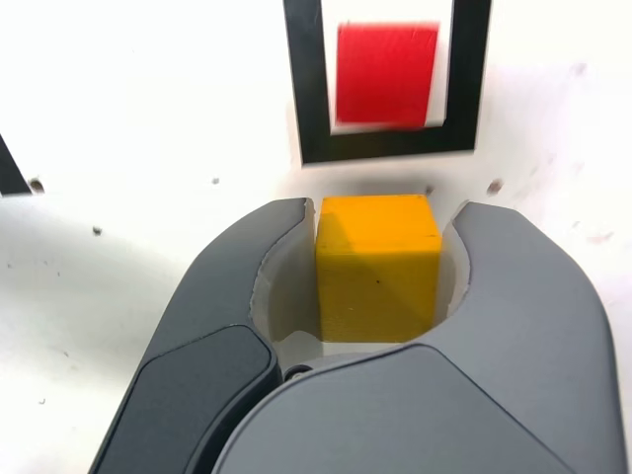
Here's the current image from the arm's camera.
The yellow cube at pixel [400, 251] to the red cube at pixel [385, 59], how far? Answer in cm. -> I get 8.7 cm.
